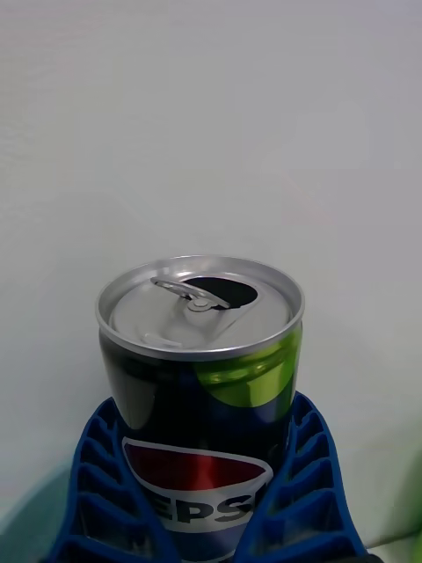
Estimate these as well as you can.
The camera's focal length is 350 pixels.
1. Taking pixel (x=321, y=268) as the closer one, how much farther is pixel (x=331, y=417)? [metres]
0.061 metres
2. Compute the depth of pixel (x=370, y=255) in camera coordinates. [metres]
0.202 metres
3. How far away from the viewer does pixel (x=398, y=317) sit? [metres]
0.227 metres
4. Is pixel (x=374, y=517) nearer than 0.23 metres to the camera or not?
No
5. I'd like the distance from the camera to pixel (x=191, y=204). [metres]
0.170 metres
